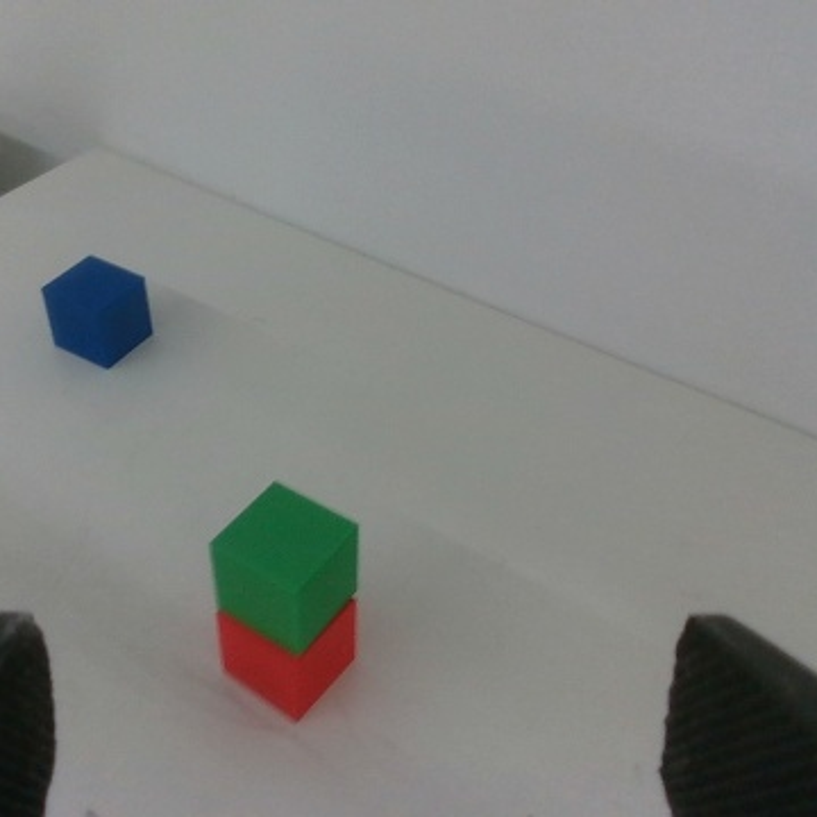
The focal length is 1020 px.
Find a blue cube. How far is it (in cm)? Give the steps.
Pixel: (96, 309)
Edges: (86, 260), (113, 365)
Span in pixels = sqrt((113 - 86)^2 + (365 - 260)^2) = 108 px
Real span: about 7.5 cm
Distance = focal length * real span / span in pixels = 1020 * 7.5 / 108 = 70.8 cm
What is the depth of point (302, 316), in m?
0.76
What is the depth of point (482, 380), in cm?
71.1
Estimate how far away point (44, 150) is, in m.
1.01
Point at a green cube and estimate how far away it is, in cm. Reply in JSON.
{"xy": [287, 550], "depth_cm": 46.6}
